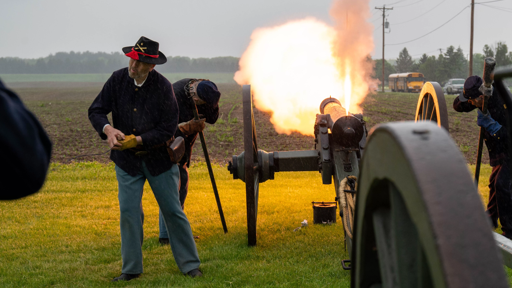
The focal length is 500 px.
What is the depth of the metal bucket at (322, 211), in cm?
622.7
